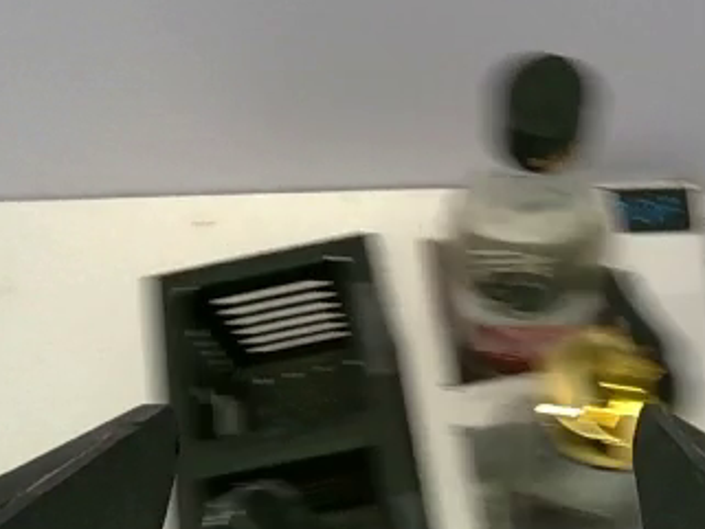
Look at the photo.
Which is further into the scene, point column 576, row 86 or point column 438, row 442?
(A) point column 576, row 86 (B) point column 438, row 442

B

What's the range from the camera to point column 471, row 264?
(A) 118.3 cm (B) 50.5 cm (C) 77.3 cm (D) 33.0 cm

D

the depth at point column 176, row 383?
(A) 263.0 cm (B) 39.6 cm (C) 140.0 cm (D) 74.5 cm

B

